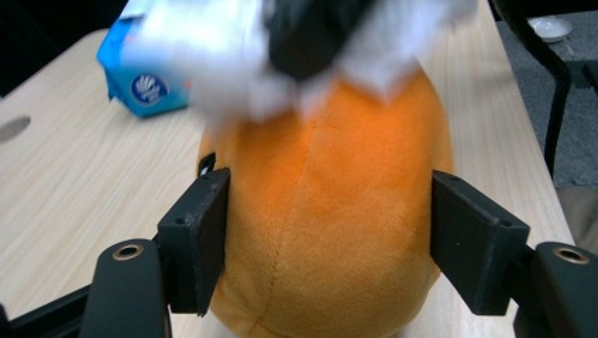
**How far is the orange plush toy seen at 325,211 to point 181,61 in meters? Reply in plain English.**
Just about 0.048 m.

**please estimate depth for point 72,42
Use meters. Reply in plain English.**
I'd say 1.287 m.

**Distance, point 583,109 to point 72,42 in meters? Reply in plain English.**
Close to 1.965 m.

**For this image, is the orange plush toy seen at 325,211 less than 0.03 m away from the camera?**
nope

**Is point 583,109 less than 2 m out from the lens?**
yep

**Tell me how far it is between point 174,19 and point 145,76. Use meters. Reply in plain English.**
~0.237 m

